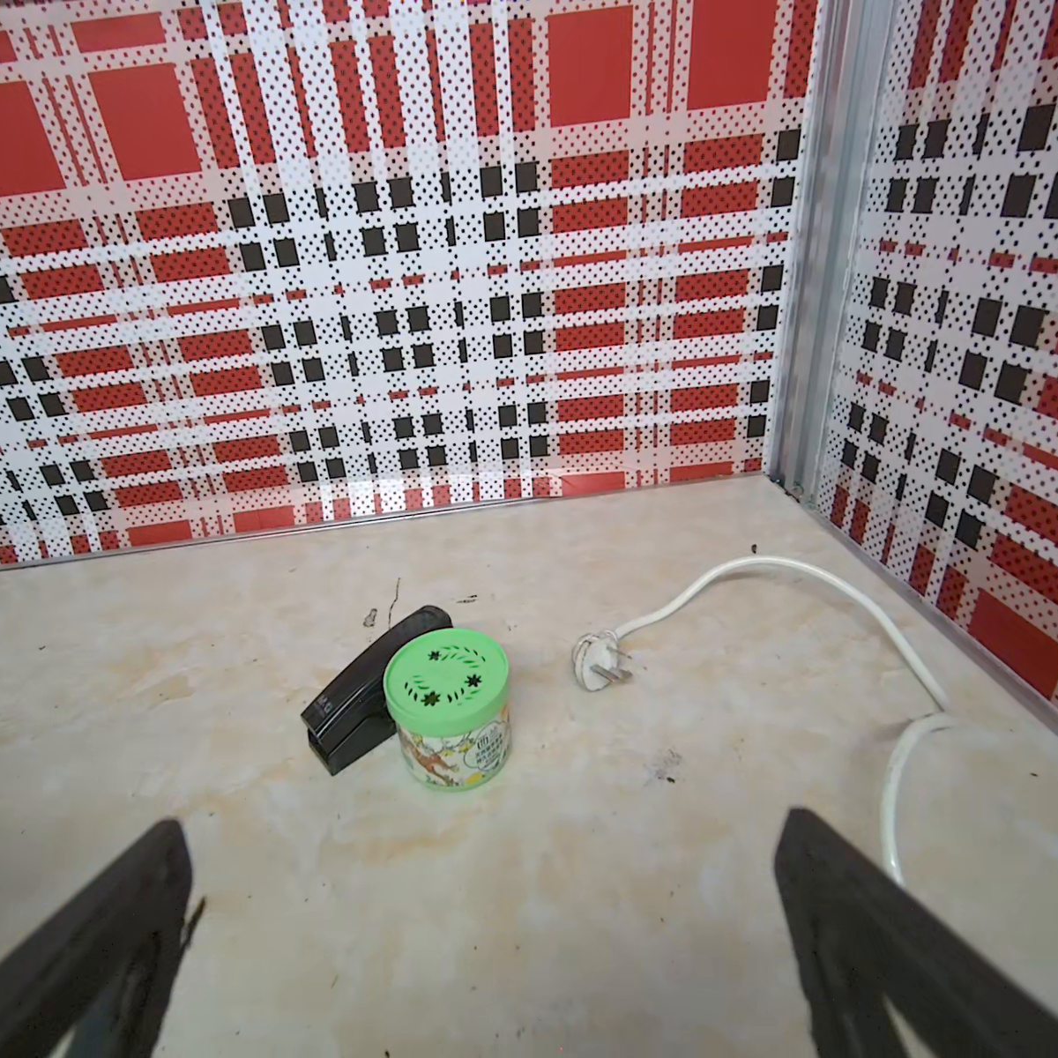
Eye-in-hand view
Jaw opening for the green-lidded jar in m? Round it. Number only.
0.06
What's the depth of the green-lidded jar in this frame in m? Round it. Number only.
0.32
